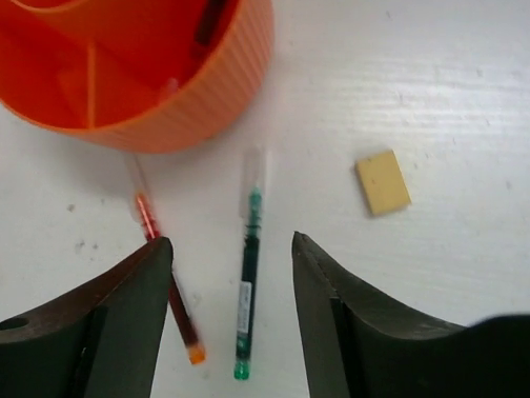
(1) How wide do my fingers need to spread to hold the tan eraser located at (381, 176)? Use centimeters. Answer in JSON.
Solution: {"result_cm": 2.2}
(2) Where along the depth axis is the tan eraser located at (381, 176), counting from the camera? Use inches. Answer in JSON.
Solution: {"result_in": 9.3}
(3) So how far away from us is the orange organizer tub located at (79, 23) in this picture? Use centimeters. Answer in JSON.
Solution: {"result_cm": 17.1}
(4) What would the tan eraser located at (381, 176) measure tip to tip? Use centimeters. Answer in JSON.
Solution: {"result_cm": 3.3}
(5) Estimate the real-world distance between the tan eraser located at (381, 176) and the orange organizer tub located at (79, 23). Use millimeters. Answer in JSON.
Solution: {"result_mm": 172}
